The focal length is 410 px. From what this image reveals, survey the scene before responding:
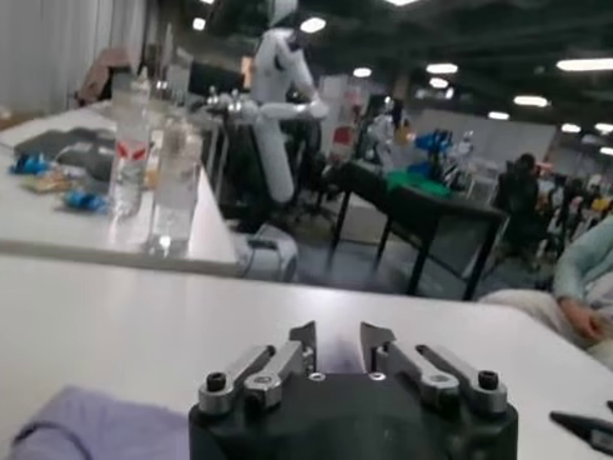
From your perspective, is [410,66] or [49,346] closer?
[49,346]

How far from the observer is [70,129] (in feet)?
4.789

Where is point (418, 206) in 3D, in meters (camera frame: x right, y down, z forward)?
(0.673, -0.137, 2.450)

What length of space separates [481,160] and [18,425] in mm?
7163

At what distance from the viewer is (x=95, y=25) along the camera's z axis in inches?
195.85

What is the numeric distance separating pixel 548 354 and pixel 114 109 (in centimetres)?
205.4

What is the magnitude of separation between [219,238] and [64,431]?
50.4 centimetres

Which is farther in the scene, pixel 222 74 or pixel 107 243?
pixel 222 74

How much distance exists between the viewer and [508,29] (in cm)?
618.6

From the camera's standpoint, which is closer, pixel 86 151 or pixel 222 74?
pixel 86 151

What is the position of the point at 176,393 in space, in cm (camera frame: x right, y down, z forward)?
(-11.9, 15.0, 37.7)

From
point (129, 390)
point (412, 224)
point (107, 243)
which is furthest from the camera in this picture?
point (412, 224)

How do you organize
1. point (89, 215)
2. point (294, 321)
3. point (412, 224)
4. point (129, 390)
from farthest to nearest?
point (412, 224), point (89, 215), point (294, 321), point (129, 390)

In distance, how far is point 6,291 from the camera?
1.514ft

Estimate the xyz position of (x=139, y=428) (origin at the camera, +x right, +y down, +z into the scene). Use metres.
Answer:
(-0.134, 0.158, 0.328)

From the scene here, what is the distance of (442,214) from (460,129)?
4980 mm

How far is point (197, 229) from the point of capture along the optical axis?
0.807 meters

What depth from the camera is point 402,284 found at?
311.2cm

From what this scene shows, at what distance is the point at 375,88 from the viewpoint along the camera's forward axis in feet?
22.685

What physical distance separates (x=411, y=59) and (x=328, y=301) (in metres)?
6.968

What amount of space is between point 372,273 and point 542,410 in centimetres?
270.8

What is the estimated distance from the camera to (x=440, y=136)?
6.554 meters

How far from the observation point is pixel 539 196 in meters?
4.301
